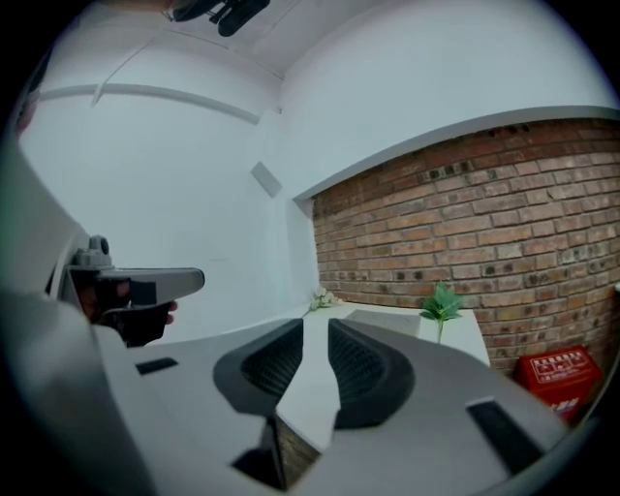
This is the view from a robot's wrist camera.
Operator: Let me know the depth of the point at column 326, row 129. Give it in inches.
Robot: ~26.3 in
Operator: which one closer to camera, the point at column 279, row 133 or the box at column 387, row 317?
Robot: the box at column 387, row 317
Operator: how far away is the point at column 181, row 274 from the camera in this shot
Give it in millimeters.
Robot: ~127 mm
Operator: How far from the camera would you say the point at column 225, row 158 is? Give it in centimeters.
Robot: ~75.5 cm
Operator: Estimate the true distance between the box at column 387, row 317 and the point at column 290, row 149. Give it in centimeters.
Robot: ~110.5 cm
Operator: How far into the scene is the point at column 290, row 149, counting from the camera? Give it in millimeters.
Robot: ~900 mm
